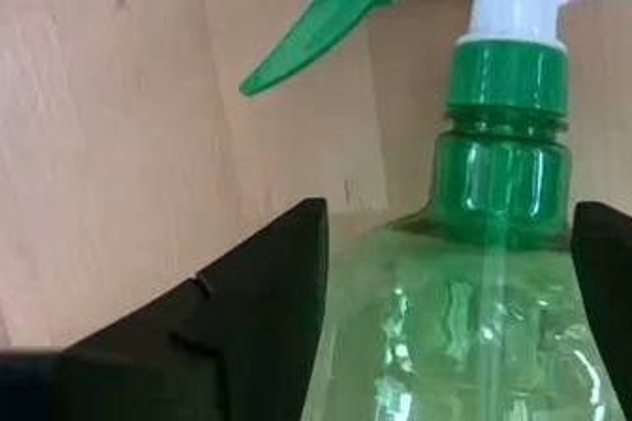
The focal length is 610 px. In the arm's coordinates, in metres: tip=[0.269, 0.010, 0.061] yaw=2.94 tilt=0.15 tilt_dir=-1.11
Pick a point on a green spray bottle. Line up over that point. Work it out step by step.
Green spray bottle: pixel (488, 222)
Spot straight below the gripper: (460, 202)
Error right in the image ≈ 0.006 m
Error up in the image ≈ -0.004 m
Image right, in the arm's axes = (cos(yaw), sin(yaw)) = (cos(2.94), sin(2.94)) = (-0.980, 0.200)
Image up, in the arm's axes = (-sin(yaw), cos(yaw)) = (-0.200, -0.980)
Move = error right × image right + error up × image up = 0.006 × (-0.980, 0.200) + (-0.004) × (-0.200, -0.980) = (-0.005, 0.005) m
Goal = tip + move = (0.269, 0.010) + (-0.005, 0.005) = (0.264, 0.015) m
Length of the move = √((-0.005)² + 0.005²) = 0.007 m
Already lined up (within 0.02 m)? 0.007 < 0.02, so yes
